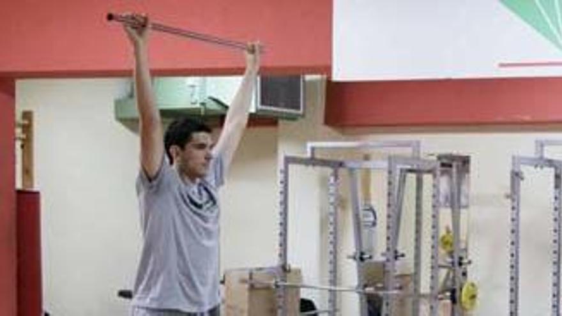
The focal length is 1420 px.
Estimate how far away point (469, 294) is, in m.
8.59
